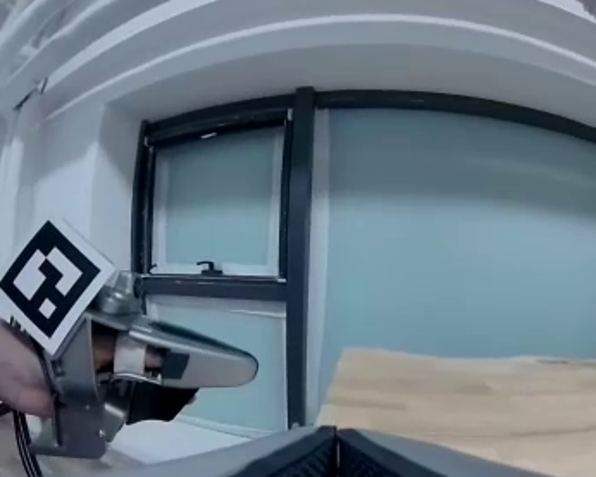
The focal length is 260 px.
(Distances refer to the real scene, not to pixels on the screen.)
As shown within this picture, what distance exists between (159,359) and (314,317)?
3.493ft

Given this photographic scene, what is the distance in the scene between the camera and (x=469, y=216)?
104.5cm

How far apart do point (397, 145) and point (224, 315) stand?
117.4 cm

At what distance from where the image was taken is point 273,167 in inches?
51.13

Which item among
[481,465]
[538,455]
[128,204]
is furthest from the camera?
[128,204]

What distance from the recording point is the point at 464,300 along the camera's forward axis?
39.61 inches

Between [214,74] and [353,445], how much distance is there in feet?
4.497

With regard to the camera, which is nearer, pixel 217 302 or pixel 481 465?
pixel 481 465

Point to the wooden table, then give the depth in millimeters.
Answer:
(536, 403), 343 millimeters

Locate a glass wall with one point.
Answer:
[465, 247]

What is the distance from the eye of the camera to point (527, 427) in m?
0.273

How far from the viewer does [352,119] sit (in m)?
1.230

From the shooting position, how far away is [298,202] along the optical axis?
1.134 metres

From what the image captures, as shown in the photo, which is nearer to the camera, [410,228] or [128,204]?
[410,228]

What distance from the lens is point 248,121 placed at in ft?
4.170

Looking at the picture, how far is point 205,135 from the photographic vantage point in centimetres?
135.8

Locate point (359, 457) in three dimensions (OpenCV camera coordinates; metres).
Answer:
(0.022, 0.082, 0.074)

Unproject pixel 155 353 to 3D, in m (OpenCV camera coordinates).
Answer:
(-0.099, 0.073, 0.156)

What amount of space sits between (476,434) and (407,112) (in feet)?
4.252
